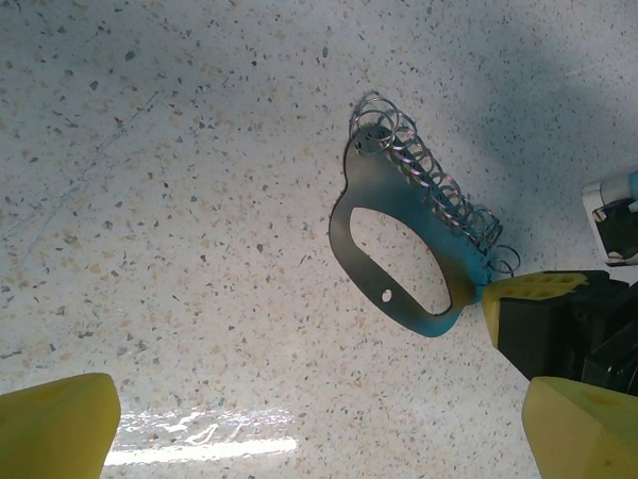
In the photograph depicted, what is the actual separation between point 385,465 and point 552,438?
0.19 metres

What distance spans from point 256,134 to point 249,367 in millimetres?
111

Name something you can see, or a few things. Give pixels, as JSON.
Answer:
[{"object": "keyring", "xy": [342, 232]}]

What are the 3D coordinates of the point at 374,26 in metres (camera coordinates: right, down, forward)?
(0.031, -0.117, 0.227)

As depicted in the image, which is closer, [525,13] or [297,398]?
[297,398]

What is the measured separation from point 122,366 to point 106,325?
0.74 inches

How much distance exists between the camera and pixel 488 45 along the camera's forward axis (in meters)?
0.28

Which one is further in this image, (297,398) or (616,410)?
(297,398)

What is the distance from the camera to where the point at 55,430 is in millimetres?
73

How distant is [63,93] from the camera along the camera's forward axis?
0.494ft

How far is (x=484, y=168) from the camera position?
0.29 meters

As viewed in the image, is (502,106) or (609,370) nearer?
(609,370)

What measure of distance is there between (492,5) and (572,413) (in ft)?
0.94

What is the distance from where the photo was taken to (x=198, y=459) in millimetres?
187

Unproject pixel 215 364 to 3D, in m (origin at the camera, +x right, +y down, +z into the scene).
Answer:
(-0.048, 0.057, 0.188)

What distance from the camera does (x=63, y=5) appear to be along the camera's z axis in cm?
14.9

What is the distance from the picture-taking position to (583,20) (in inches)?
13.59

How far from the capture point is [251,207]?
0.19m
